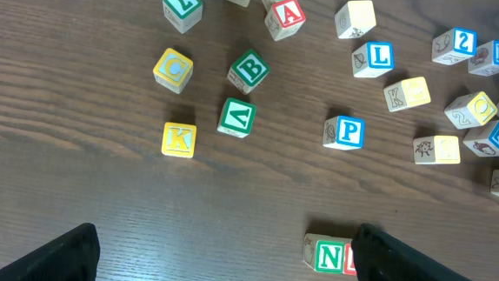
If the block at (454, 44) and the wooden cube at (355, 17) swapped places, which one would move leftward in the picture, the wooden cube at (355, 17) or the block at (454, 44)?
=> The block
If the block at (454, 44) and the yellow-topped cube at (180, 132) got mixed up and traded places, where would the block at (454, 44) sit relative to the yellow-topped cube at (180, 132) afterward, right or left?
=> Left
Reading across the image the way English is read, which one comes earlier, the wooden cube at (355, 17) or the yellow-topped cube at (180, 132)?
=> The yellow-topped cube
